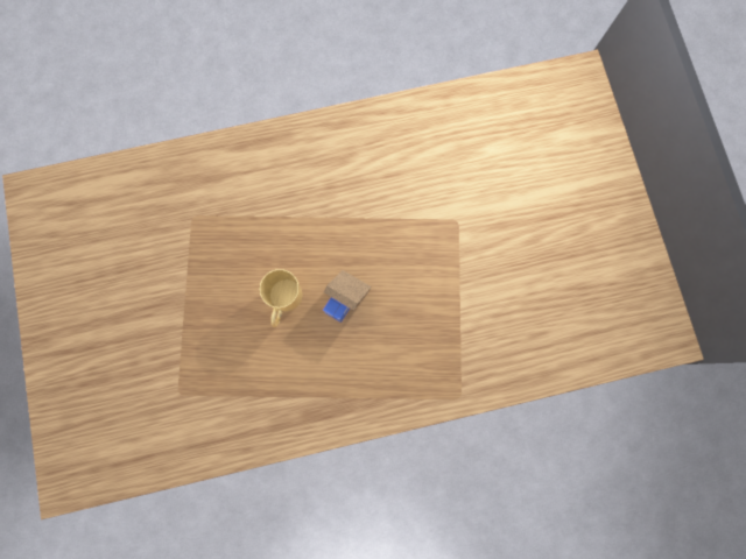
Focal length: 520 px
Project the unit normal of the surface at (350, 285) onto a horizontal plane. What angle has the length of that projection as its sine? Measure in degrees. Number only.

54

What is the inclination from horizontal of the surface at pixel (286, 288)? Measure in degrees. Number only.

0

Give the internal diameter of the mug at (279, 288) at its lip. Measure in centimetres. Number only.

8.1

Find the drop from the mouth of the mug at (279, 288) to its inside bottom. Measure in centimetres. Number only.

9.3

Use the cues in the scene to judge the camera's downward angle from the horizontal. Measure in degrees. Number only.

80

